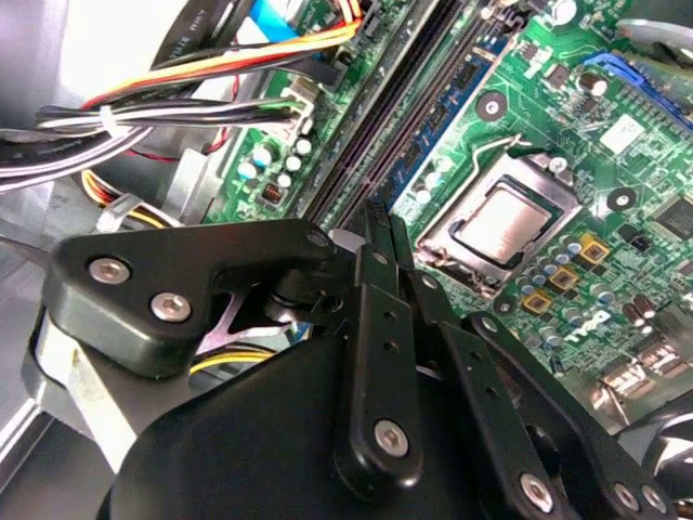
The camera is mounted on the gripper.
Give me the depth of the spot at pixel [689, 276]. I need it in cm. About 20.8 cm from the camera.
Based on this photo, what's the distance between the spot at pixel [72, 442] and the spot at pixel [415, 157] (cm)? About 21.3 cm.
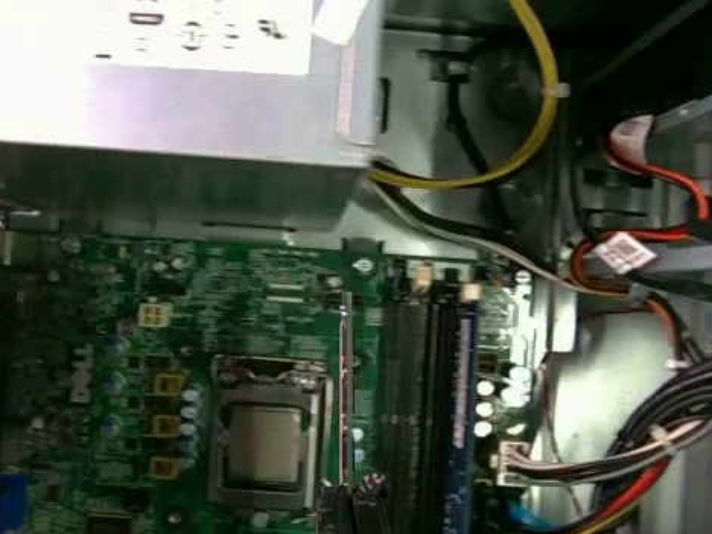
Give me the depth of the spot at pixel [362, 289]. I need it in cm. About 27.4 cm from the camera.
Based on this photo, what's the distance between the spot at pixel [362, 289] and the spot at pixel [198, 70] (cm)? About 15.8 cm.
